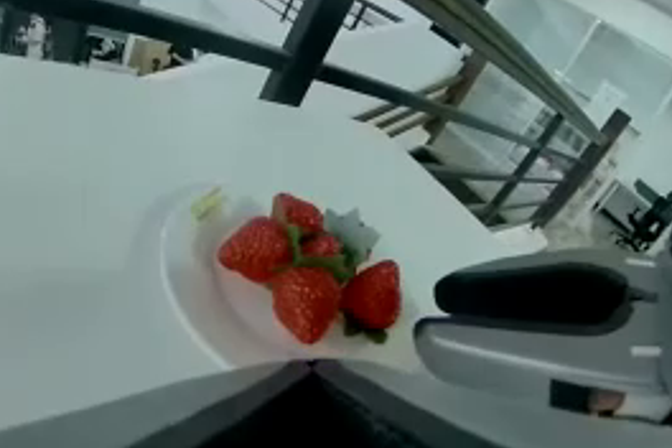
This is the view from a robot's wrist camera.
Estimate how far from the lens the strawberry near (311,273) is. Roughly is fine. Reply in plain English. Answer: Measured from the camera, the strawberry near (311,273) is 18 cm away.
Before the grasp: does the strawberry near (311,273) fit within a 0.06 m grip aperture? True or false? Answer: true
